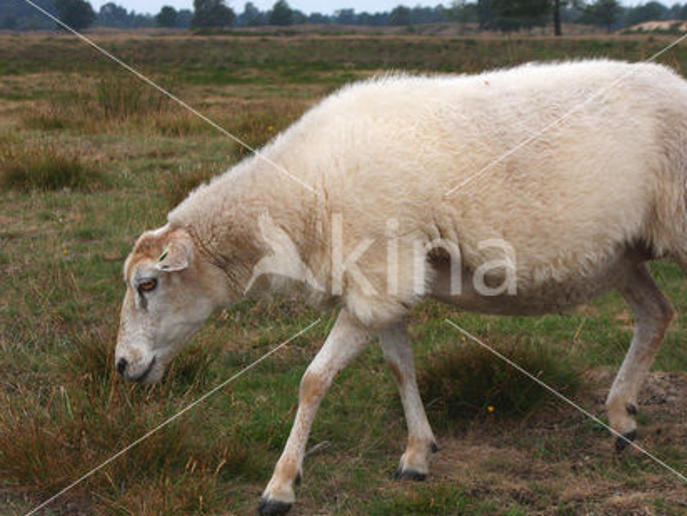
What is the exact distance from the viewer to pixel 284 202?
4134 mm

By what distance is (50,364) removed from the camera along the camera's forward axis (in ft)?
17.6

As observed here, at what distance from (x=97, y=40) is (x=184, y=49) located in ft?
14.5

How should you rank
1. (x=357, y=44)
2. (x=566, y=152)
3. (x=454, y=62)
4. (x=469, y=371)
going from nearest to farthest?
(x=566, y=152)
(x=469, y=371)
(x=454, y=62)
(x=357, y=44)

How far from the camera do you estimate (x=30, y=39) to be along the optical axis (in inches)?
2397

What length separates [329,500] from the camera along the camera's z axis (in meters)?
4.06

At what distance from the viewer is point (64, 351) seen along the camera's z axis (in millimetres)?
5561

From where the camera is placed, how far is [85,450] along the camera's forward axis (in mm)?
4024

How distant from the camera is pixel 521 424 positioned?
15.6 feet

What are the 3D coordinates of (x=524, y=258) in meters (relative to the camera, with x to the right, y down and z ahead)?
(0.81, 0.00, 3.96)

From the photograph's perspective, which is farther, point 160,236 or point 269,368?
point 269,368

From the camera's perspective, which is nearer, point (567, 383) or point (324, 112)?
point (324, 112)

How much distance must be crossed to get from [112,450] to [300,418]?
0.86 metres

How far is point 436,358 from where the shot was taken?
513 centimetres

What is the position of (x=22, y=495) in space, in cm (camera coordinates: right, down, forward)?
(-143, 106, 403)

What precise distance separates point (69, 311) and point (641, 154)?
158 inches

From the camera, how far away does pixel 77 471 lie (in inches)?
156

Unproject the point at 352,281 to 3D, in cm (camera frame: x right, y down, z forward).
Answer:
(4, 10, 394)

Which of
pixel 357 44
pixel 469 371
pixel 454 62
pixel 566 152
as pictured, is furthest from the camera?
pixel 357 44

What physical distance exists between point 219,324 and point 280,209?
231 centimetres

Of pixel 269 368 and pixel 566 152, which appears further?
pixel 269 368

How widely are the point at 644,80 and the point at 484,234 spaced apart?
1.15 metres

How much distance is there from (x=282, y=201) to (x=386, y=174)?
53cm
